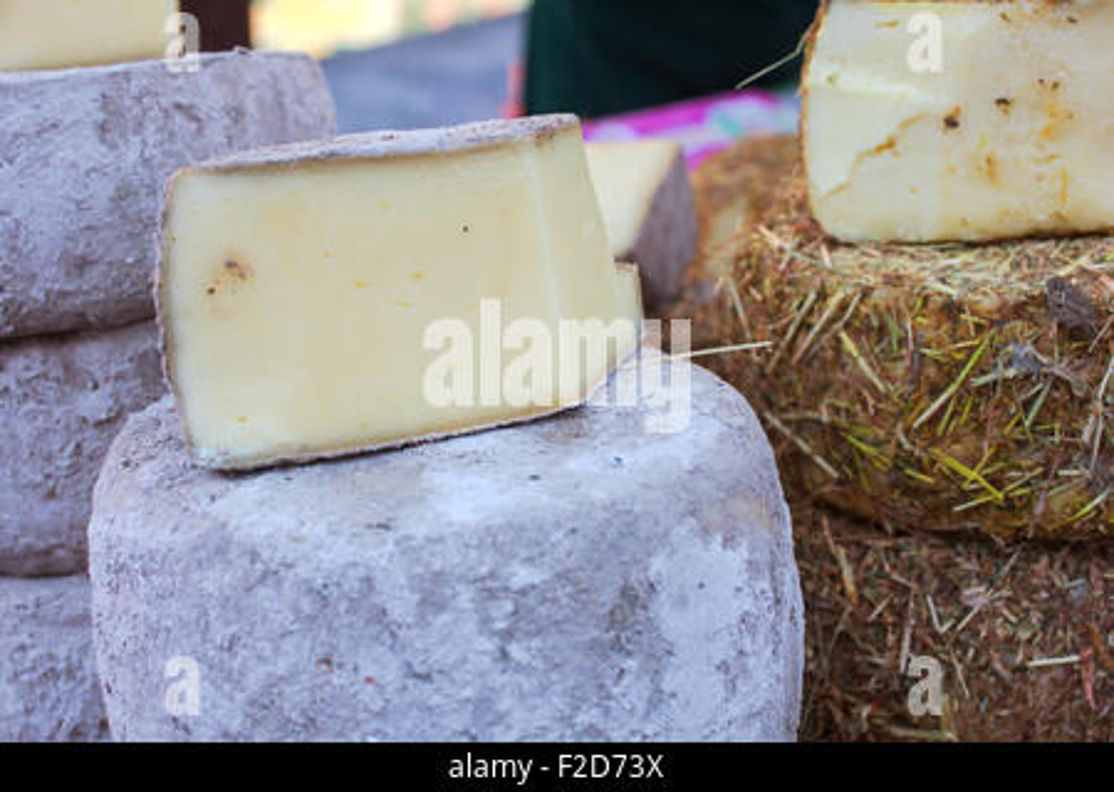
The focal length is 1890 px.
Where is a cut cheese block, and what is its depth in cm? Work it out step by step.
Pixel: (387, 290)
Opposite edges: (164, 330), (605, 251)
Span in the image = √((605 - 164)² + (330 - 251)²) = 448 px
Actual span ≈ 14.9 cm
Depth = focal length × actual span / span in the image = 1890 × 14.9 / 448 = 62.9 cm
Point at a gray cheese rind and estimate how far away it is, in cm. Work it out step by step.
Pixel: (456, 582)
Opposite edges: (95, 597), (793, 572)
Span in the image = √((793 - 95)² + (597 - 572)²) = 698 px
Actual span ≈ 21.7 cm
Depth = focal length × actual span / span in the image = 1890 × 21.7 / 698 = 58.8 cm
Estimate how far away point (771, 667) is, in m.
0.620
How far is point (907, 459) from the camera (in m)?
0.729
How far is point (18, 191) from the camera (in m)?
0.712
